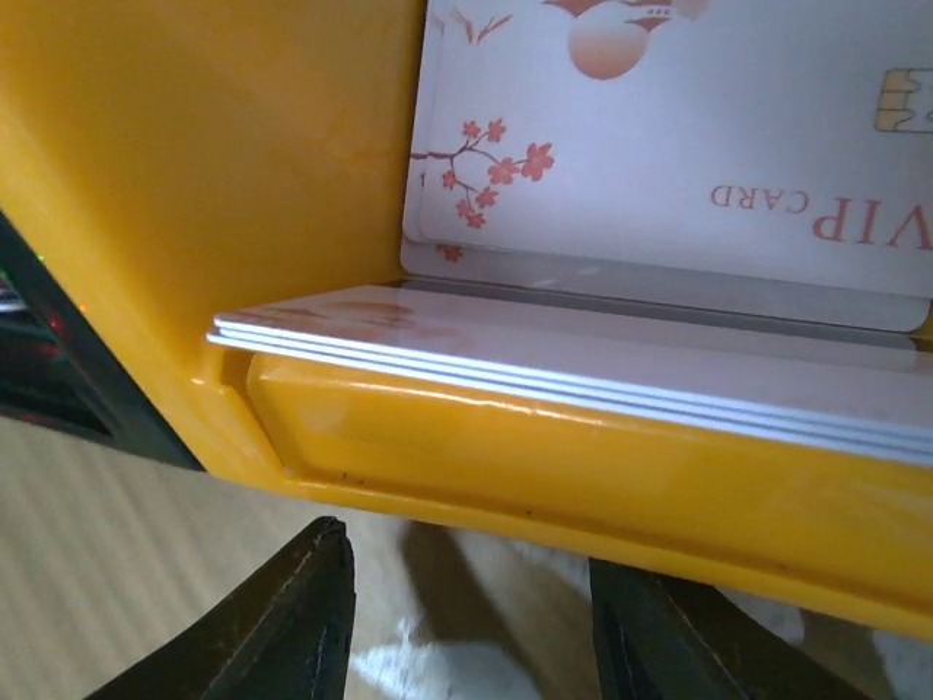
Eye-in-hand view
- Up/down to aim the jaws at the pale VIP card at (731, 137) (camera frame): up
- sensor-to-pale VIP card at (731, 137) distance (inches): 3
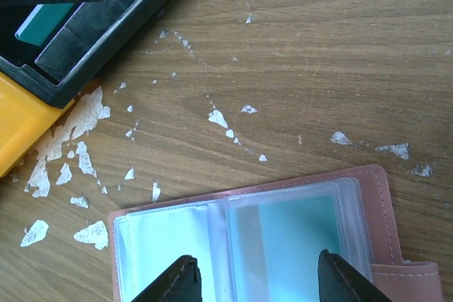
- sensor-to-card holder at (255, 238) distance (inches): 5
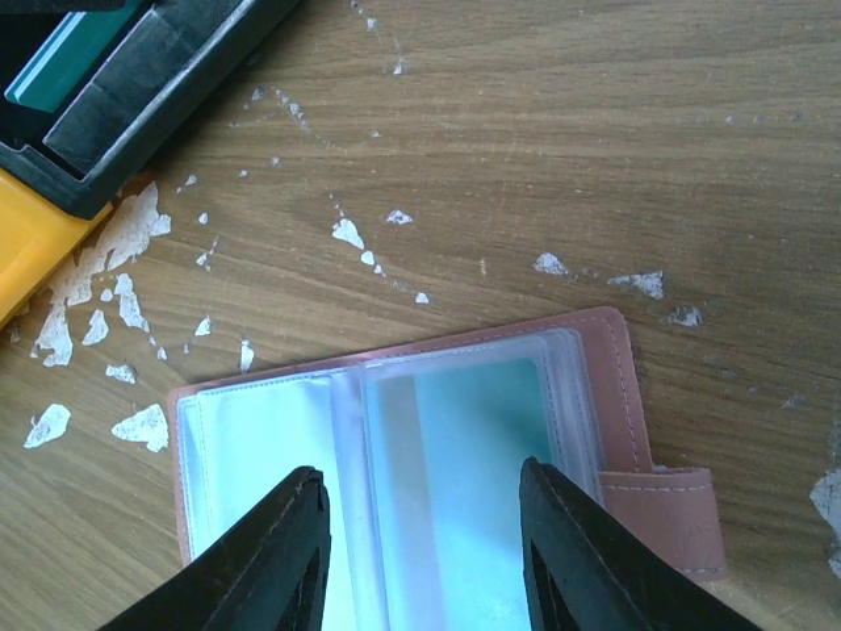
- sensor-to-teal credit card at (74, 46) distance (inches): 6
